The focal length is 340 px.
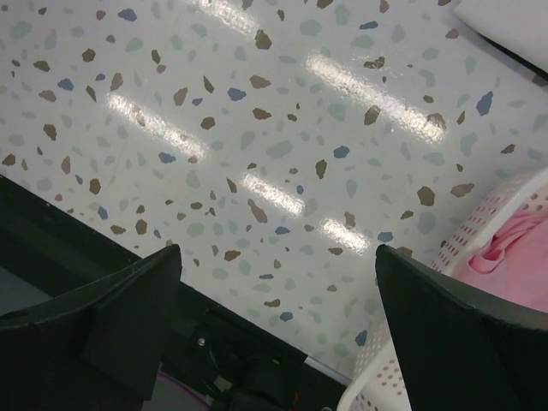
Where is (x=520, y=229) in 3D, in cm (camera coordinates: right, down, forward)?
(21.7, 1.6, 30.1)

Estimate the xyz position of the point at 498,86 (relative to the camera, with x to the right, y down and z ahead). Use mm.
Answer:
(201, -114, 306)

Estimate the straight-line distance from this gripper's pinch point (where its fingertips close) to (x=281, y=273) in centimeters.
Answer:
23.6

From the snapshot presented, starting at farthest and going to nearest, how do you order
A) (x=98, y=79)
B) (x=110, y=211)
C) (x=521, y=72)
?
1. (x=110, y=211)
2. (x=98, y=79)
3. (x=521, y=72)

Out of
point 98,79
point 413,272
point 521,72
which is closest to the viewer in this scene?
point 413,272

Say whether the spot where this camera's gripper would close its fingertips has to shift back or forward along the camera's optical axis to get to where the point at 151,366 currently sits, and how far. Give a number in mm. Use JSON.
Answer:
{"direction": "back", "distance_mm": 35}

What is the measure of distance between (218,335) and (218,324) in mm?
13

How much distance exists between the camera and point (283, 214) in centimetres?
36.3

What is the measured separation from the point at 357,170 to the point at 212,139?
0.504ft

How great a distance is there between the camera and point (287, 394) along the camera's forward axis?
1.310 feet

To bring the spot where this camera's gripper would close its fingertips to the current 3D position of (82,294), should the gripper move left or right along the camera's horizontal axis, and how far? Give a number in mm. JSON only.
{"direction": "left", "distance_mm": 52}

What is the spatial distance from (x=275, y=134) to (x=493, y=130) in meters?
0.209

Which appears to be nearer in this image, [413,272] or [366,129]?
[413,272]

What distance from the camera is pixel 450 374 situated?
0.273ft

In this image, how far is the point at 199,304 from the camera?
1.315 feet

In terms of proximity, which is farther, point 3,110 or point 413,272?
point 3,110

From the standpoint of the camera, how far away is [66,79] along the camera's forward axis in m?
0.360

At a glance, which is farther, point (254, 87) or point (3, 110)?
point (3, 110)

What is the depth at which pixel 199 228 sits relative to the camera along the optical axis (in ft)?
1.247

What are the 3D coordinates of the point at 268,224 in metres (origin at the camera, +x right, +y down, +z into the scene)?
(-0.014, 0.015, 0.368)

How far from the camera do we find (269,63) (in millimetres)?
329

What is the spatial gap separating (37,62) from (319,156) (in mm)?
321

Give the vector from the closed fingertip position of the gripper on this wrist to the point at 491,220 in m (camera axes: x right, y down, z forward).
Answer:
(0.161, -0.011, 0.103)

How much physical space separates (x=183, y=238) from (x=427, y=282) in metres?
0.328

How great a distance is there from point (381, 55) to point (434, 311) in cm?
28.6

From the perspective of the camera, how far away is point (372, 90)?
1.056 ft

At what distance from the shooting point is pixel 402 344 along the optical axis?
0.382ft
